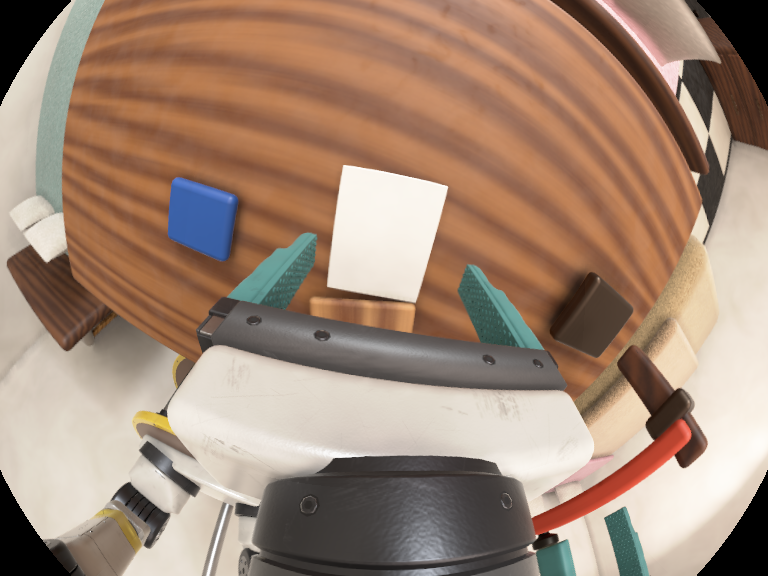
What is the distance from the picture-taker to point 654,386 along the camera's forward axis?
0.140 meters

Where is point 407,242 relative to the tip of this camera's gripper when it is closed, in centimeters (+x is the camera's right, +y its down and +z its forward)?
(1.8, -2.7, 6.4)

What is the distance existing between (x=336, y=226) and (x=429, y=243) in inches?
3.67

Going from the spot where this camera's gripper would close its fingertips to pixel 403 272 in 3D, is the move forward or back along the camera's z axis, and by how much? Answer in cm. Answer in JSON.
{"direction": "forward", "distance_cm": 8.0}

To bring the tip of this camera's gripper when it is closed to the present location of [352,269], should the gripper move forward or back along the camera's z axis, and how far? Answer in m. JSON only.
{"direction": "forward", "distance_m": 0.080}

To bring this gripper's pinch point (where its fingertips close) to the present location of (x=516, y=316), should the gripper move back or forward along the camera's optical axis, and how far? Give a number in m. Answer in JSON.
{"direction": "back", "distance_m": 0.060}

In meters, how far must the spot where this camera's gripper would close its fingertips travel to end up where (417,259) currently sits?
0.079

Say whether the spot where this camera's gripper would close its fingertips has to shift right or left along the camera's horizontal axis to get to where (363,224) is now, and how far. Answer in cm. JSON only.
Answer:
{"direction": "left", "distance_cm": 2.5}

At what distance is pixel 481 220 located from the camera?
238mm

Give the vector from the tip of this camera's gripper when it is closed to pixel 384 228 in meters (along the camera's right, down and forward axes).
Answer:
(-0.004, -0.040, 0.058)

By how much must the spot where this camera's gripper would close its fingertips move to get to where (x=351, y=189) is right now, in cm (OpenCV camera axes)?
(-3.5, -7.4, 4.0)

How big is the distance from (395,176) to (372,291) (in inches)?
4.82

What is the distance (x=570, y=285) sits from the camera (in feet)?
0.885

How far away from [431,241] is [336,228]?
9.5 centimetres

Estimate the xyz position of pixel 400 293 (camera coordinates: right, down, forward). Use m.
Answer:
(0.018, 0.006, 0.277)

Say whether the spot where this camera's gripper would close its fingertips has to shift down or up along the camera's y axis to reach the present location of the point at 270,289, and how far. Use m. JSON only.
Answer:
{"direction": "down", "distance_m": 0.018}

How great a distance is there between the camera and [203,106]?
17.7 centimetres

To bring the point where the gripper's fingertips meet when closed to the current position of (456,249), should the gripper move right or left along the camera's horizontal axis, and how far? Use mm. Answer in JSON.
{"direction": "right", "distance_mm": 70}

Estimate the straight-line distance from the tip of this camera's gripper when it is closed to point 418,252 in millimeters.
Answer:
77

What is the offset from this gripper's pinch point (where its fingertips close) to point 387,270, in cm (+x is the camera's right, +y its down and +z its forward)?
(-0.1, 0.0, 7.9)
